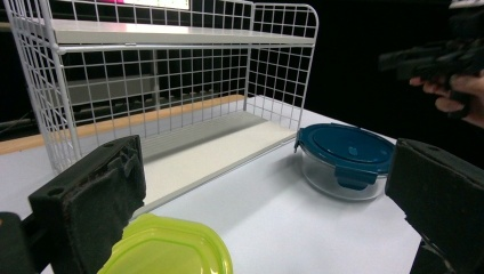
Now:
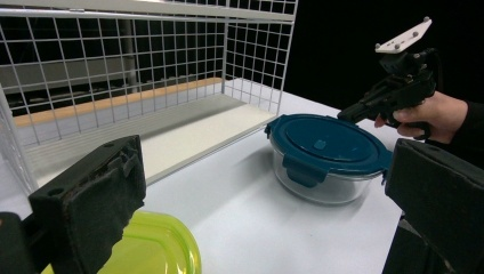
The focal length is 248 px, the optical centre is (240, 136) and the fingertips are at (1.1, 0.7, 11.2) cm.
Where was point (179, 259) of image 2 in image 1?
[213, 264]
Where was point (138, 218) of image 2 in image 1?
[172, 225]
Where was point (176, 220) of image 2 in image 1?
[208, 229]
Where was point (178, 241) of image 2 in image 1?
[211, 247]
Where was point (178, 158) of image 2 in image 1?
[206, 171]
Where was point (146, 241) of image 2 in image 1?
[181, 246]
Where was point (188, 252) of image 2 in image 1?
[221, 258]
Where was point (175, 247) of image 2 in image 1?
[208, 252]
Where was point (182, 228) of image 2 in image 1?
[214, 236]
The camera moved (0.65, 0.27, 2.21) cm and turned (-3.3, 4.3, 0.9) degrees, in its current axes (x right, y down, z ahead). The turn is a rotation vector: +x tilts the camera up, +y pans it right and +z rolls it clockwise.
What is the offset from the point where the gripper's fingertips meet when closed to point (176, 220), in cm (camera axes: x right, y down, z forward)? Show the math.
Match in image 1: (208, 229)
Lens distortion: small
Corrected for the turn = (208, 229) rotated by (3.3, -4.3, -0.9) degrees = (191, 215)
Disparity in x = 191 - 176 = 15 px
Pixels from centre = 191 - 240 = -49 px
Depth = (focal length · move right - pixels from centre · move ahead) / disparity = (248 · 0.65 - (-49) · 2.21) / 15 = (161.2 - (-108.29)) / 15 = 269.49 / 15 = 18.0 cm
Right of the camera = (x - centre x) · depth / focal length = (176 - 240) · 18.0 / 248 = -4.6 cm
Down from the camera = (y - centre y) · depth / focal length = (220 - 136) · 18.0 / 248 = 6.1 cm
Offset = (right, down, depth) - fingertips = (-4.6, 6.1, 18.0) - (1.1, 0.7, 11.2) = (-5.7, 5.4, 6.8) cm
Between the fingers? no
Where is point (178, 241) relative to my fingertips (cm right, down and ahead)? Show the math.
Match in image 1: (211, 247)
Lens distortion: small
Corrected for the turn = (211, 247) rotated by (3.3, -4.3, -0.9) degrees = (194, 232)
Disparity in x = 194 - 178 = 16 px
Pixels from centre = 194 - 240 = -46 px
Depth = (focal length · move right - pixels from centre · move ahead) / disparity = (248 · 0.65 - (-46) · 2.21) / 16 = (161.2 - (-101.66)) / 16 = 262.86 / 16 = 16.4 cm
Right of the camera = (x - centre x) · depth / focal length = (178 - 240) · 16.4 / 248 = -4.1 cm
Down from the camera = (y - centre y) · depth / focal length = (241 - 136) · 16.4 / 248 = 6.9 cm
Offset = (right, down, depth) - fingertips = (-4.1, 6.9, 16.4) - (1.1, 0.7, 11.2) = (-5.2, 6.2, 5.2) cm
Between the fingers? no
